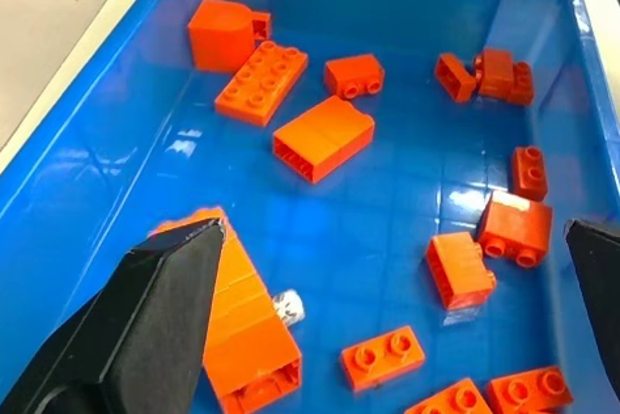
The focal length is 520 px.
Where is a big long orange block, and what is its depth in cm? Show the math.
Pixel: (318, 140)
Edges: (286, 163), (359, 111)
Span in pixels = sqrt((359 - 286)^2 + (163 - 111)^2) = 90 px
Physical span: about 4.5 cm
Distance from the camera = focal length * physical span / span in pixels = 520 * 4.5 / 90 = 26.0 cm
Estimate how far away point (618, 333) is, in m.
0.082
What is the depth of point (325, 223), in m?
0.234
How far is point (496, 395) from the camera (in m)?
0.178
